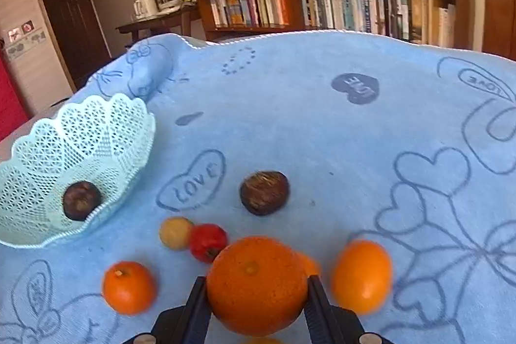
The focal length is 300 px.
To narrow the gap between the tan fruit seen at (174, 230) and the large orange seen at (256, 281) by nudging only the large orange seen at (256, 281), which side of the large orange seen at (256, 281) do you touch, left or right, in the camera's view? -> right
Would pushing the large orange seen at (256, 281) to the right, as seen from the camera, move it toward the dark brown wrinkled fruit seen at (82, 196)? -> no
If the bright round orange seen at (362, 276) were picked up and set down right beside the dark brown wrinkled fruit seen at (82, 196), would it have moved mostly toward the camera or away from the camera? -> away from the camera
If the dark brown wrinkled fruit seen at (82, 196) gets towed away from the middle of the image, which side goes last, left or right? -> right
